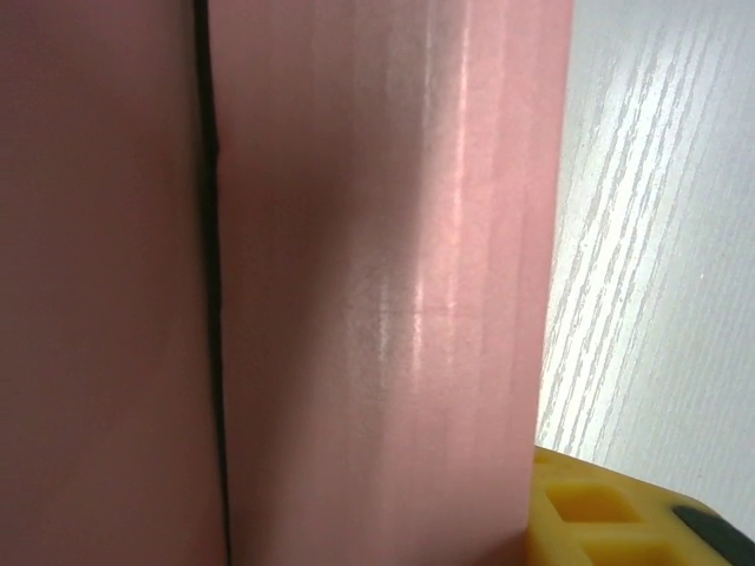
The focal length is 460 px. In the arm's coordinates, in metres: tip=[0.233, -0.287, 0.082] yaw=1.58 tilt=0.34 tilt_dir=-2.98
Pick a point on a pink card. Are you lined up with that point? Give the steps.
Pink card: pixel (378, 295)
Spot straight below the gripper: (383, 454)
Offset right in the image ≈ 0.001 m
Offset up in the image ≈ 0.038 m
Image right, in the arm's axes = (cos(yaw), sin(yaw)) = (cos(1.58), sin(1.58)) = (-0.009, 1.000)
Image up, in the arm's axes = (-sin(yaw), cos(yaw)) = (-1.000, -0.009)
Move = offset right × image right + offset up × image up = 0.001 × (-0.009, 1.000) + 0.038 × (-1.000, -0.009) = (-0.038, 0.001) m
New position = tip + move = (0.233, -0.287) + (-0.038, 0.001) = (0.195, -0.286) m
Length of the move = √((-0.038)² + 0.001²) = 0.038 m
Lined up (within 0.02 m)? 0.038 ≥ 0.02, so no
